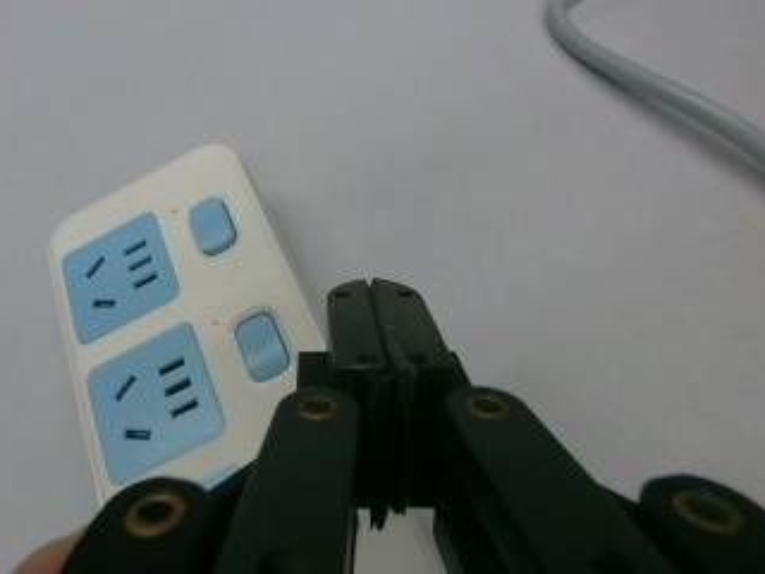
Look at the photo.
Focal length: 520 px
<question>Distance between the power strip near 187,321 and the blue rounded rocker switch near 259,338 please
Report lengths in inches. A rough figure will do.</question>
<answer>1</answer>
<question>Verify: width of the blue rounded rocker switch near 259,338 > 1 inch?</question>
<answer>No</answer>
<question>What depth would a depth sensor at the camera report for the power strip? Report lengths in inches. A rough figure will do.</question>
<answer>6</answer>
